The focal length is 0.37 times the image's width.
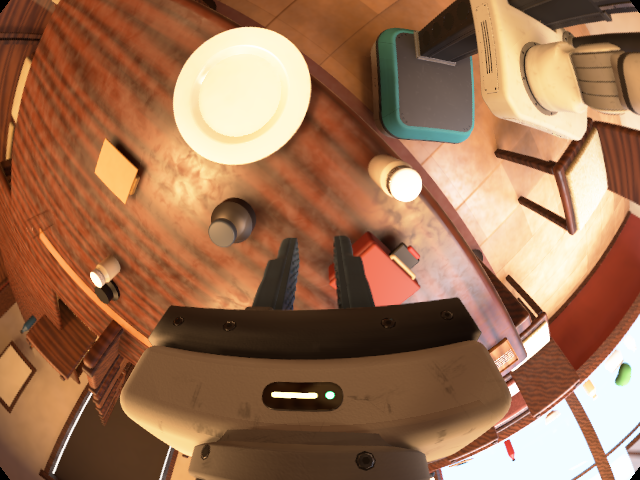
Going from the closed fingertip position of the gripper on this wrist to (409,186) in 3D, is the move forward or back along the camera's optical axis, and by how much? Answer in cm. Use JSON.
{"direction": "forward", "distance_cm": 12.8}

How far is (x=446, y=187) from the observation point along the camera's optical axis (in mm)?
1168

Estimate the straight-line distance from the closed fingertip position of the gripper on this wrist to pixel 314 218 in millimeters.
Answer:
292

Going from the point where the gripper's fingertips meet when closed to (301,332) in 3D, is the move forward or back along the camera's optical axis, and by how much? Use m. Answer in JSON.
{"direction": "back", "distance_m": 0.097}

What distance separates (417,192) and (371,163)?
0.121m

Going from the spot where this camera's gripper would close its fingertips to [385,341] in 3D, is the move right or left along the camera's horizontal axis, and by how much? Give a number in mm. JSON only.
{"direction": "right", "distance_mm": 21}

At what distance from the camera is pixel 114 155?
0.358 meters

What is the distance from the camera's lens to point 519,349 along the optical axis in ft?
2.298

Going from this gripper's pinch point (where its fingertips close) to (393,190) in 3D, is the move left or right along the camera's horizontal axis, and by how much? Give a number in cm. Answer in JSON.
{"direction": "right", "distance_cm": 9.9}

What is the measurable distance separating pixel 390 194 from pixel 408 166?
0.164ft

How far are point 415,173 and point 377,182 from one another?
0.238 feet

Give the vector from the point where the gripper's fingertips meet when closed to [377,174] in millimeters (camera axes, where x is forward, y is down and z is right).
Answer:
(173, -104, 88)

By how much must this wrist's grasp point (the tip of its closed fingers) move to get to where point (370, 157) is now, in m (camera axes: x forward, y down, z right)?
(0.235, -0.154, 0.093)

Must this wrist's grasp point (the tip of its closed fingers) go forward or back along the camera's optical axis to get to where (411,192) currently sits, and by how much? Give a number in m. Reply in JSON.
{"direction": "forward", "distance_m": 0.131}

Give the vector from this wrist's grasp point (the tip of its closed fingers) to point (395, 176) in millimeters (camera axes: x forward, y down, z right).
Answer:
(123, -88, 100)

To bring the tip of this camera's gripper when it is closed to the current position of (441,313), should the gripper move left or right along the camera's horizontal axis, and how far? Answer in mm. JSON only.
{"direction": "right", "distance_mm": 43}

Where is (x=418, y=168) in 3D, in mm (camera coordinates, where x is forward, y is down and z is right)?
(1122, -373, 514)

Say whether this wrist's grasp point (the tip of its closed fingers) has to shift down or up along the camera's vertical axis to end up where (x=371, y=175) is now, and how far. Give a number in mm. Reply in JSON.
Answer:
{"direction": "up", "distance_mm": 115}

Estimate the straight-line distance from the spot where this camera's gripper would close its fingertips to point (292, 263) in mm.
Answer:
35

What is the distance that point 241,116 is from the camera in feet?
1.185
